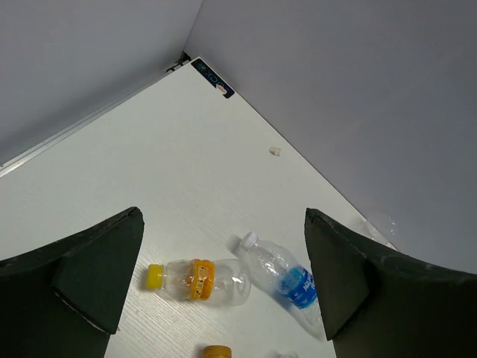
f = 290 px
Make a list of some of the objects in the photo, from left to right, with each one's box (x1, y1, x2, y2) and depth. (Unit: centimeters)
- plastic bottle: [146, 259, 251, 306], 43.2 cm
- black sticker strip: [192, 59, 235, 98], 63.5 cm
- plastic bottle: [240, 232, 323, 332], 47.5 cm

